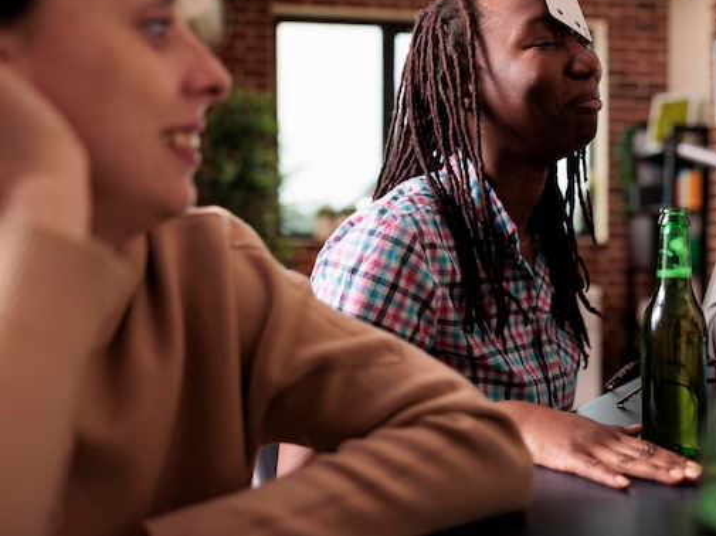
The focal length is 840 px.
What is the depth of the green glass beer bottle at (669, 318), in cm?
85.3
